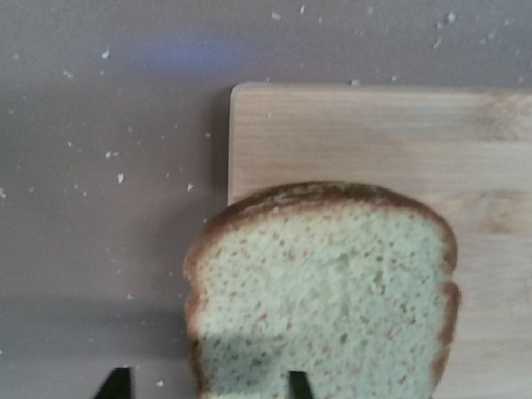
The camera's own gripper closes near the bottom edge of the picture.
which way in the cam pic up or down so the jaws face the slice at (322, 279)
(A) up
(B) down
A
What's the lateral misalignment of the slice relative to the jaws?
(A) left: 42 mm
(B) right: 42 mm
B
Check whether the cutting board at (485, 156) sits less than 100 mm away from the jaw tips.
(A) No
(B) Yes
A
How far away from the viewer does the slice sit?
(A) 69 mm
(B) 151 mm
B
